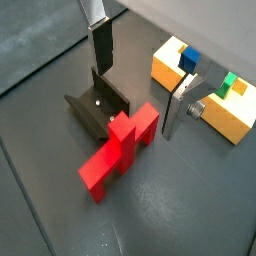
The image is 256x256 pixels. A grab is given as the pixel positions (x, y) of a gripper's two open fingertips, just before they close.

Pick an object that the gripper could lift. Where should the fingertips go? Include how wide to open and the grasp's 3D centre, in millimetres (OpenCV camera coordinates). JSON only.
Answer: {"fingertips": [[102, 136], [140, 151]], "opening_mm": 67, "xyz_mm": [-7, 20, 254]}

